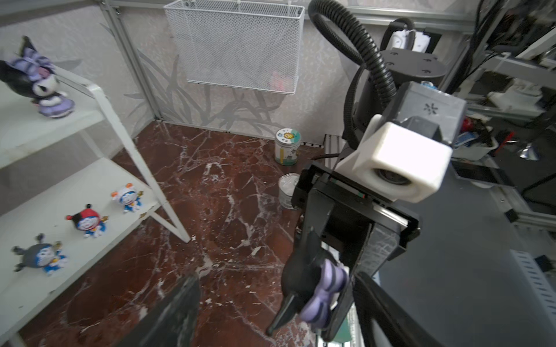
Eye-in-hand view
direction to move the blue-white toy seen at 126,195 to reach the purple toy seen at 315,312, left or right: right
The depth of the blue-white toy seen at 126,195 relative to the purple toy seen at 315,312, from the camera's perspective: farther.
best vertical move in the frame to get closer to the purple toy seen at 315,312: down
